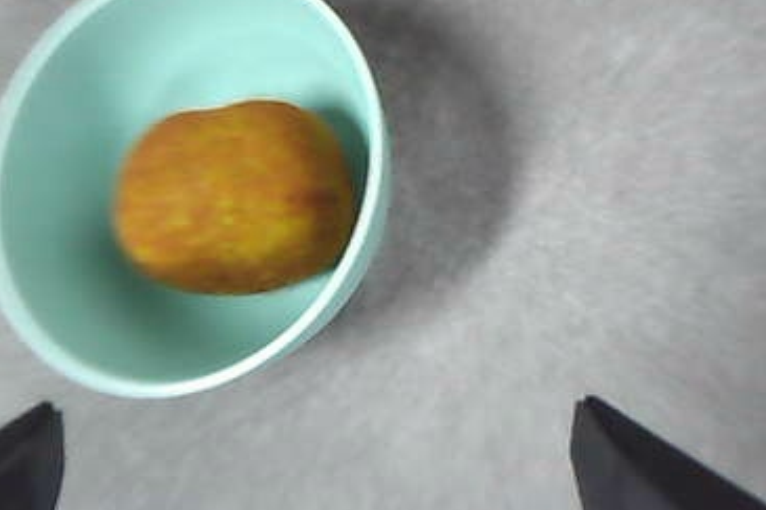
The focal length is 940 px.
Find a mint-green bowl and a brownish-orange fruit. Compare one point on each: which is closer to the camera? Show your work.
Mint-green bowl: at (204, 30), depth ≈ 29.1 cm
Brownish-orange fruit: at (231, 202), depth ≈ 25.6 cm
Compare the depths: 25.6 < 29.1
Closer to the camera: brownish-orange fruit
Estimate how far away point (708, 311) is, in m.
0.25
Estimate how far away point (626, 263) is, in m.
0.26
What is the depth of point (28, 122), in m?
0.28
